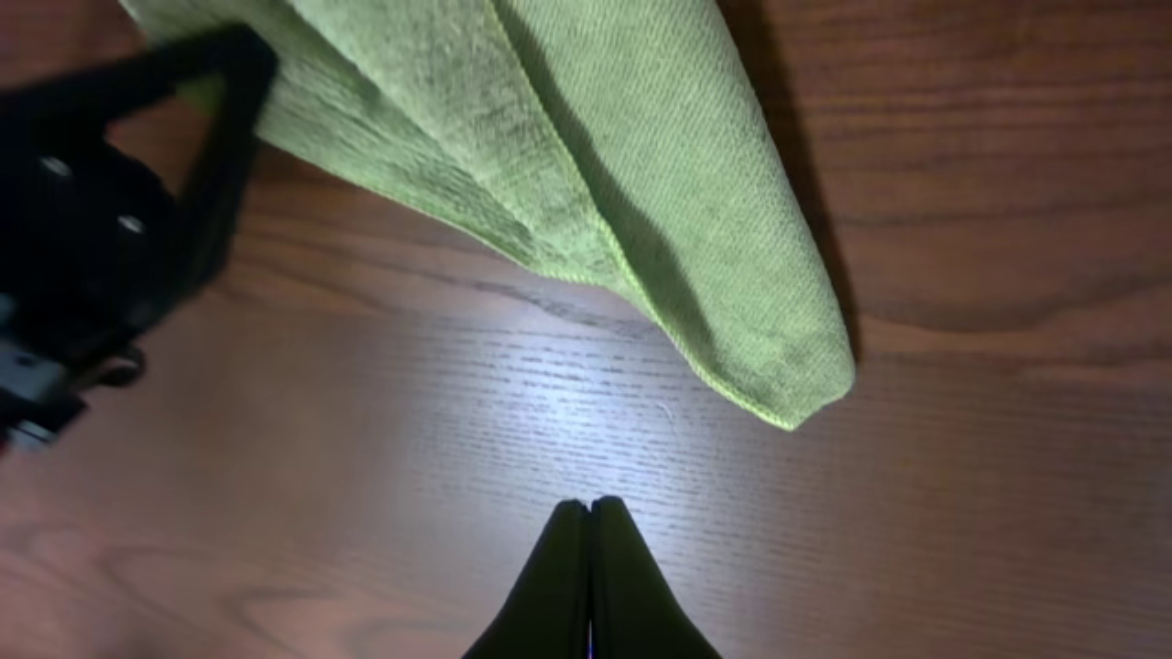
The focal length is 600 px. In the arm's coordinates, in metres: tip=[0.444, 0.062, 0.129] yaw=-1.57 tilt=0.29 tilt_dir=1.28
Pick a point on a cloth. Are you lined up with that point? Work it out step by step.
Cloth: at (552, 119)
Going straight down, the gripper lands at: (680, 313)
Error right in the image: about -0.041 m
Error up in the image: about 0.063 m
Image right, in the arm's axes = (cos(yaw), sin(yaw)) = (cos(-1.57), sin(-1.57)) = (0.001, -1.000)
Image up, in the arm's axes = (-sin(yaw), cos(yaw)) = (1.000, 0.001)
Move = error right * image right + error up * image up = -0.041 * (0.001, -1.000) + 0.063 * (1.000, 0.001) = (0.063, 0.041) m
New position = tip + move = (0.444, 0.062) + (0.063, 0.041) = (0.507, 0.103) m
Distance to move = sqrt(0.063^2 + 0.041^2) = 0.075 m
Lined up (within 0.02 m)? 0.075 >= 0.02, so no
